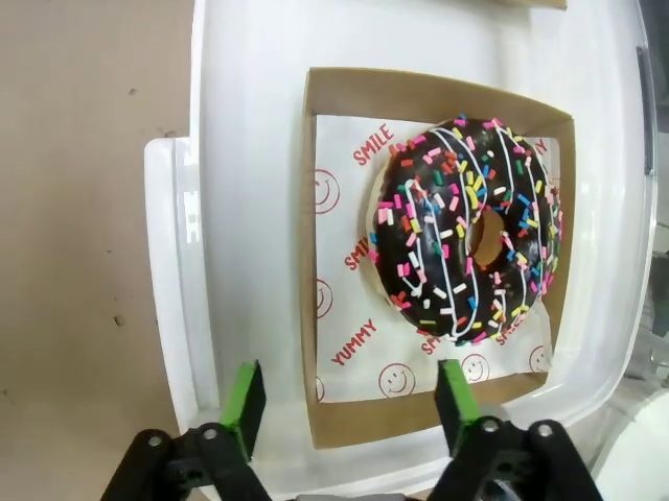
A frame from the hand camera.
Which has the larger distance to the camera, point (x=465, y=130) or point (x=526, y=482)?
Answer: point (x=465, y=130)
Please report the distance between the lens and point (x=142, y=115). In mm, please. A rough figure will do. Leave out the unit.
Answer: 128
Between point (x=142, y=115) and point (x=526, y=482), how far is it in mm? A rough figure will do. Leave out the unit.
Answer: 178
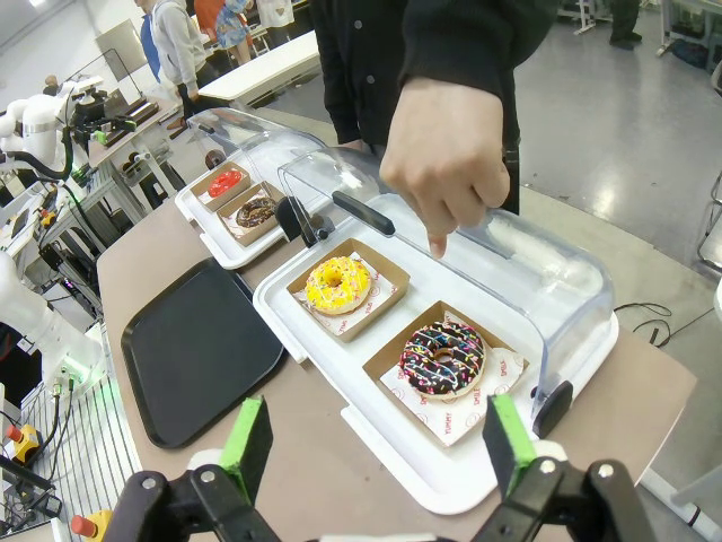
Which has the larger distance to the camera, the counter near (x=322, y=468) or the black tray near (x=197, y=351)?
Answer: black tray
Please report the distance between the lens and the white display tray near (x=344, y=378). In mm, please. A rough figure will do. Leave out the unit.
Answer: 495
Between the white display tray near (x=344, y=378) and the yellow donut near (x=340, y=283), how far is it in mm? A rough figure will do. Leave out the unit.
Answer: 138
